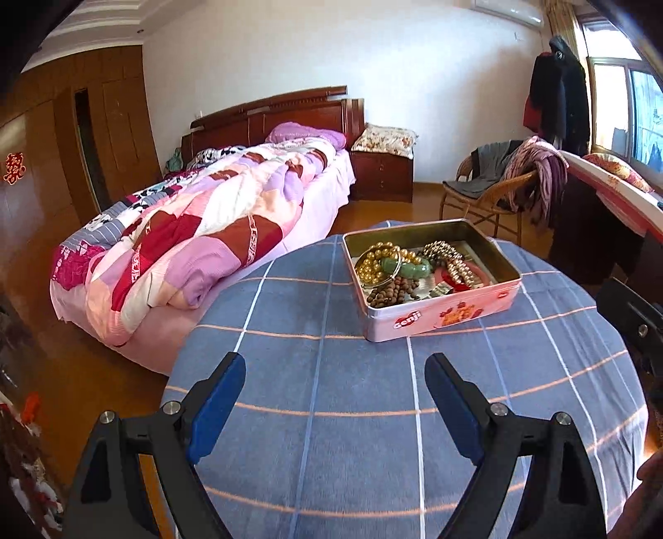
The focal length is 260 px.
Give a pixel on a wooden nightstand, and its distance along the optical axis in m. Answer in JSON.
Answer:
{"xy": [383, 175], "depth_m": 1.989}

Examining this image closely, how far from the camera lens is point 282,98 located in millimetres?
1905

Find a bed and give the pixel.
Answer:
[199,232]

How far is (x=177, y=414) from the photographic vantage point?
63 mm

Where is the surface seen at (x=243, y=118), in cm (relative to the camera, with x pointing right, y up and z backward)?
(-90.7, 166.8, -203.2)

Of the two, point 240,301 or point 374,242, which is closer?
point 240,301

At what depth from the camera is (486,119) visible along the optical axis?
5.541 feet

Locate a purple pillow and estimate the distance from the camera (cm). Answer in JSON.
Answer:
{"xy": [305, 131], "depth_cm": 180.2}

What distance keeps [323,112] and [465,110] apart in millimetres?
1320

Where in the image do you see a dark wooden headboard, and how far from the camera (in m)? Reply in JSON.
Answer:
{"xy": [273, 116], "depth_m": 1.975}

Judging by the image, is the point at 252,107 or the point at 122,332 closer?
the point at 122,332

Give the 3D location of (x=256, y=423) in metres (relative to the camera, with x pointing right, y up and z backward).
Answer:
(-0.068, -0.120, -0.192)

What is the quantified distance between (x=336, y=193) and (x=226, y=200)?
88.5 centimetres

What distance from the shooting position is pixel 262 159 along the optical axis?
4.984 feet

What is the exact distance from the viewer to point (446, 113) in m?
1.782

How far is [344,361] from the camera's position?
0.800ft

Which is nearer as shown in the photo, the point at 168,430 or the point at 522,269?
the point at 168,430

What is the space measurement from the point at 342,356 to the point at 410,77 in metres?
2.487

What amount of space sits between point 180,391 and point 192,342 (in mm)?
66

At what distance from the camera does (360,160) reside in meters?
1.952

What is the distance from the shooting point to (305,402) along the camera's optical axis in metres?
0.210

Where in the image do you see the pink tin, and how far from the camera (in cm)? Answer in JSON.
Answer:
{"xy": [438, 314], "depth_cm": 24.6}
